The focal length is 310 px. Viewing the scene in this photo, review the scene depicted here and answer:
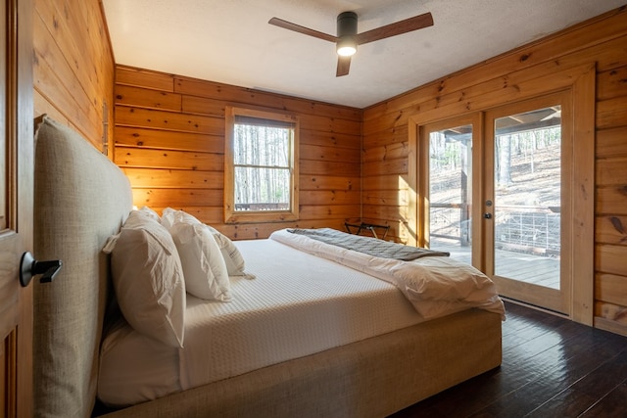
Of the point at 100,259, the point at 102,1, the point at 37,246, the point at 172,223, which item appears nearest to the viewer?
the point at 37,246

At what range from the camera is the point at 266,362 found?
1.21 meters

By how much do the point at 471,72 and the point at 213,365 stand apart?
3592 millimetres

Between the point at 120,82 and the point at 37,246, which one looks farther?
the point at 120,82

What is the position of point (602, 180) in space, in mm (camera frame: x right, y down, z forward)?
(2217, -218, 2357)

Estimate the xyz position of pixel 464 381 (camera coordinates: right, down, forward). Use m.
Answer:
(0.83, 0.94, 1.67)

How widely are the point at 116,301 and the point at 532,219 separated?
10.8 ft

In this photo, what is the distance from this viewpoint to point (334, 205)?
182 inches

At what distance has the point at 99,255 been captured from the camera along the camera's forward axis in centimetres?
100

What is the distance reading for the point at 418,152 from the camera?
3.93m

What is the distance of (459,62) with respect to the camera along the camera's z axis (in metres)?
3.17

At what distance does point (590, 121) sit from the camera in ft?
7.88

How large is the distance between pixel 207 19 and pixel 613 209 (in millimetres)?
3436

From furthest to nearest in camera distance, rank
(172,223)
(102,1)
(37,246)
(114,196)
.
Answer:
(102,1) > (172,223) > (114,196) > (37,246)

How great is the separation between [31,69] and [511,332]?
2.94 meters

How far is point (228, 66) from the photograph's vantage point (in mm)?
3279

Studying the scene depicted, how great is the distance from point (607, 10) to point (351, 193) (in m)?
3.23

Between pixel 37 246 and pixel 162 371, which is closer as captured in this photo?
pixel 37 246

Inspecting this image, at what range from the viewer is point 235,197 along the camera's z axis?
3.92 metres

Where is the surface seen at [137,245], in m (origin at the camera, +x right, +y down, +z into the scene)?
(-0.59, 0.12, 1.03)

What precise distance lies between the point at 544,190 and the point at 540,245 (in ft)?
1.64

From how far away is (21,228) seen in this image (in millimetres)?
629

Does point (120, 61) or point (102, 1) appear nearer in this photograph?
point (102, 1)
